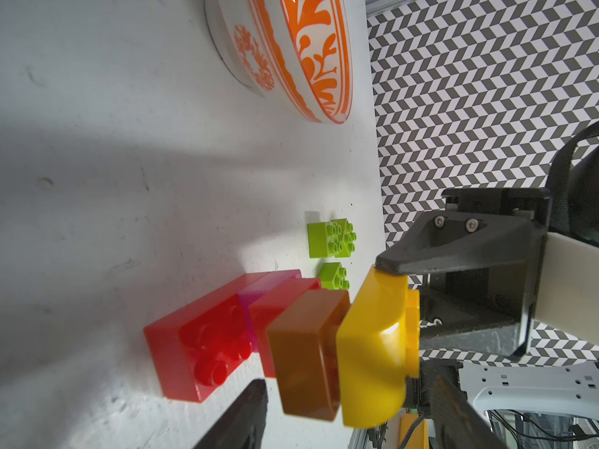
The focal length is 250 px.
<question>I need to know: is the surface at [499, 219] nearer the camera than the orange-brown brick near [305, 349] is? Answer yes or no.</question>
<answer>No</answer>
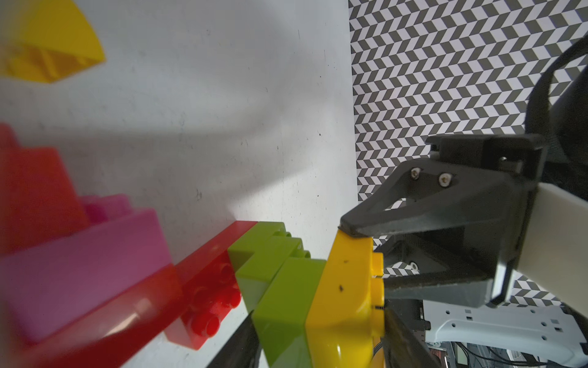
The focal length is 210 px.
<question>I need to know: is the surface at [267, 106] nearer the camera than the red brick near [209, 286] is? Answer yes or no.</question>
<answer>No</answer>
